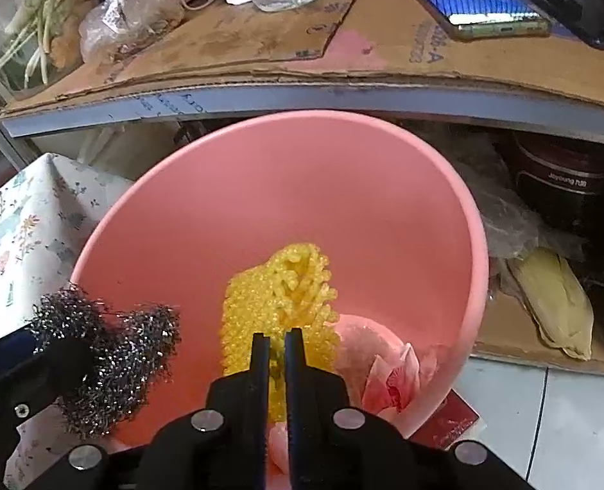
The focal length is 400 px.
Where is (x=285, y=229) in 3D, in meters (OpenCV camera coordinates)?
(-0.012, -0.011, 0.301)

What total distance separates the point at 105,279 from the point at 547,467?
24.03 inches

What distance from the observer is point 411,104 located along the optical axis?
0.231 meters

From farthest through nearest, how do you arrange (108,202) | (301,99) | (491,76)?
(108,202), (301,99), (491,76)

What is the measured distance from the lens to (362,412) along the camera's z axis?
0.081m

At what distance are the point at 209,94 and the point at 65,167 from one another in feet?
0.573

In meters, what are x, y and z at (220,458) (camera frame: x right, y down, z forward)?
(-0.016, 0.043, 0.070)

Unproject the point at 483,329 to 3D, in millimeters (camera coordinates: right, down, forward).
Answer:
(251, 115, 496)

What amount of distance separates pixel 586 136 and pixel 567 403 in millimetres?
476

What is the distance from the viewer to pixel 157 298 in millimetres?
259

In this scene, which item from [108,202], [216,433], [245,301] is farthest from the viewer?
[108,202]

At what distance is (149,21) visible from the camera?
33.1cm

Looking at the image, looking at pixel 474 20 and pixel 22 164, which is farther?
pixel 22 164

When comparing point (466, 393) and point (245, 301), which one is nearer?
point (245, 301)

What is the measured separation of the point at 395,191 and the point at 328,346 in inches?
5.33

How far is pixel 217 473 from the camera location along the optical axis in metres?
0.067

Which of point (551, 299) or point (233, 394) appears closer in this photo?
point (233, 394)

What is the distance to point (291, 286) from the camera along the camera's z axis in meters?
0.124

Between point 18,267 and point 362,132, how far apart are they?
0.863ft

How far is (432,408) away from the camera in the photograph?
0.120 meters

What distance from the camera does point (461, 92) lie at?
20.7cm

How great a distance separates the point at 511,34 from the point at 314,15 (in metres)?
0.155

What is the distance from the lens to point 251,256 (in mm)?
312
